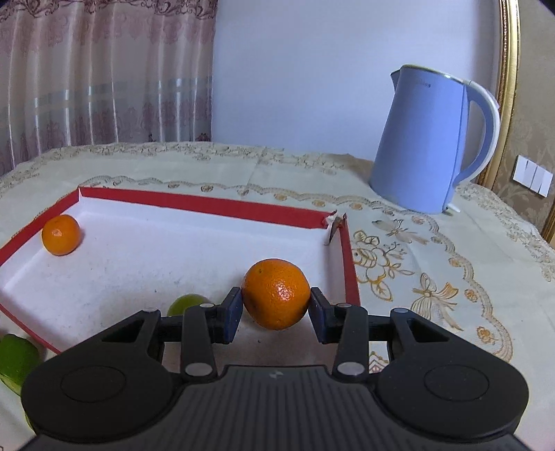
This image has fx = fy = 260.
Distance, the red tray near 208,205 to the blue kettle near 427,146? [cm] I get 31.7 cm.
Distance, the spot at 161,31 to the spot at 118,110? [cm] I get 41.8 cm.
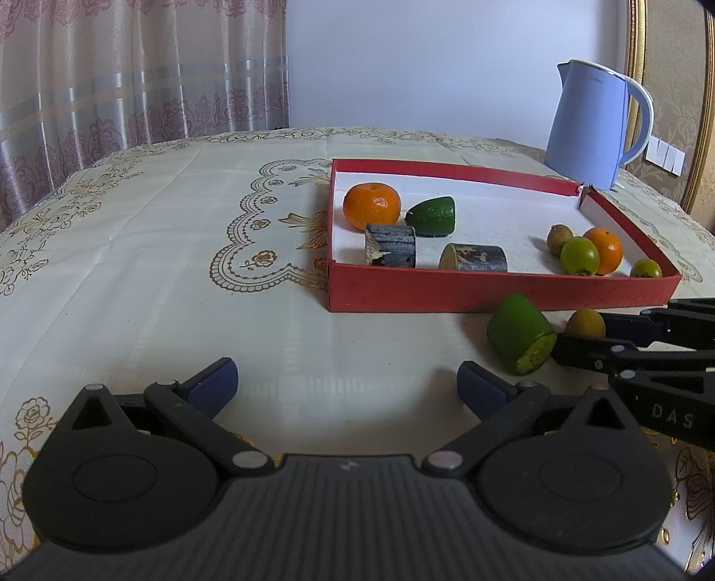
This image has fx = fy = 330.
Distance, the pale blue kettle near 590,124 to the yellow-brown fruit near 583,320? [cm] I get 48.4 cm.
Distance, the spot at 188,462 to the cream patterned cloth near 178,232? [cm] I get 24.7 cm.
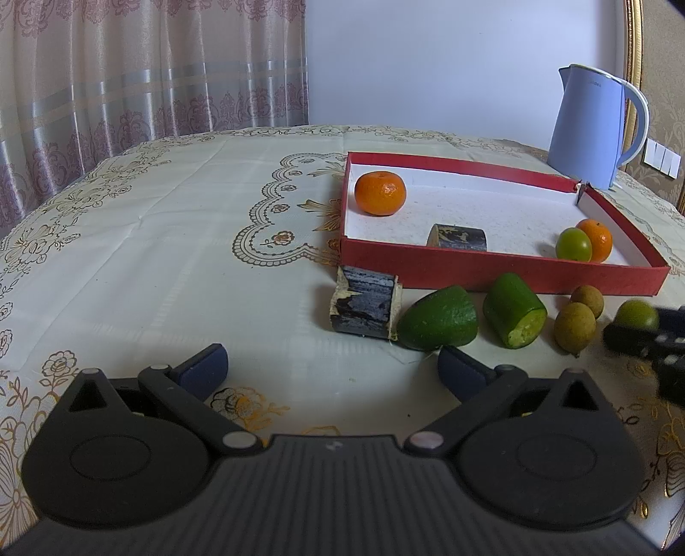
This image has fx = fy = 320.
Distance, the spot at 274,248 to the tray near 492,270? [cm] I get 15.3 cm.
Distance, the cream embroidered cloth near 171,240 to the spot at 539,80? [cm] I get 119.4 cm.
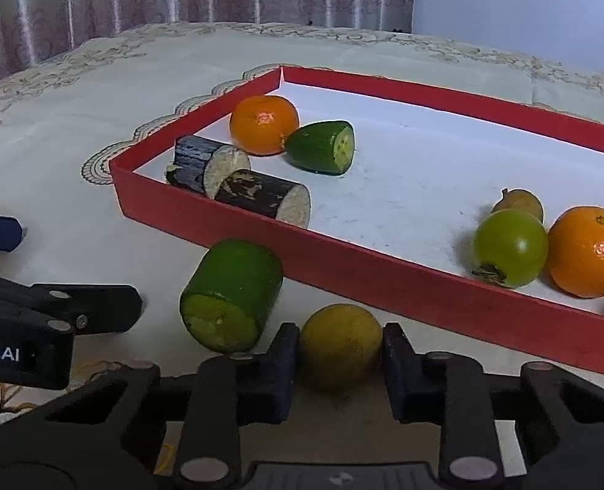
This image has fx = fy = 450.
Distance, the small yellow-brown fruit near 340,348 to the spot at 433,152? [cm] I get 20.0 cm.
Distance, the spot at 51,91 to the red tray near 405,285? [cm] I get 47.7 cm.
